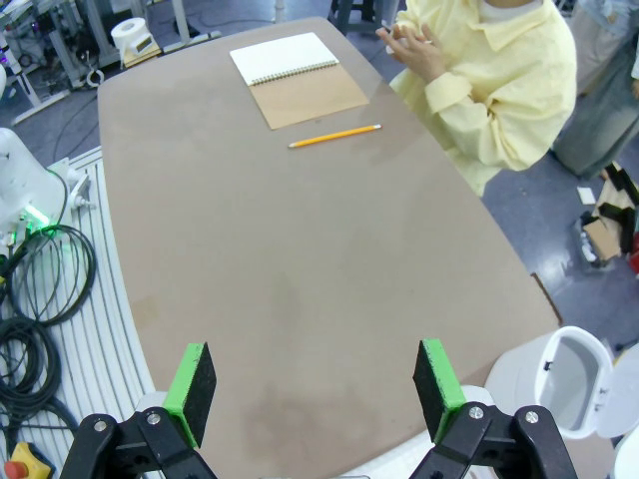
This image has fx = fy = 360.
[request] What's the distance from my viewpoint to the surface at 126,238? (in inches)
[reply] Somewhere near 20.6 inches.
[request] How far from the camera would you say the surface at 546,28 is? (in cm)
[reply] Roughly 44.7 centimetres from the viewpoint.
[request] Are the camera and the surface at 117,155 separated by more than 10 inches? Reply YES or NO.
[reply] YES
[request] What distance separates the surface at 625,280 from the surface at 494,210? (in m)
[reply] Around 0.974 metres, point to point.
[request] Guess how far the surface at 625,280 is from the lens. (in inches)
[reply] About 61.6 inches from the camera.
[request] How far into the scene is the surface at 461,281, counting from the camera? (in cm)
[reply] 52.4 centimetres.
